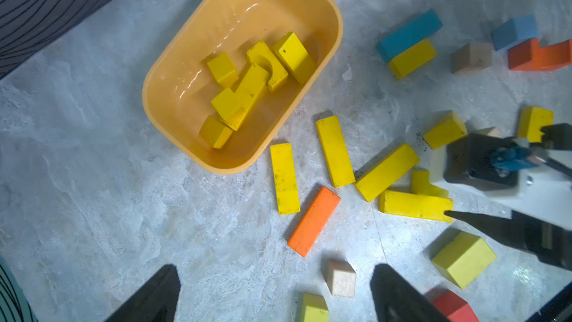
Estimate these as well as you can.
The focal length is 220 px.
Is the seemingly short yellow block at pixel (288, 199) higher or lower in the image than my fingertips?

higher

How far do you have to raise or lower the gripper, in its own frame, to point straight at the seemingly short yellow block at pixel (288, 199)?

10.2 cm down

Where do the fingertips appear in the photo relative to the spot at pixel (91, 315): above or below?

above

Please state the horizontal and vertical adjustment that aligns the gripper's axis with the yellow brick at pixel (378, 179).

14.0 cm right; 8.0 cm down

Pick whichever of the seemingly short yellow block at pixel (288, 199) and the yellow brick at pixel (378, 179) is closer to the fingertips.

the seemingly short yellow block

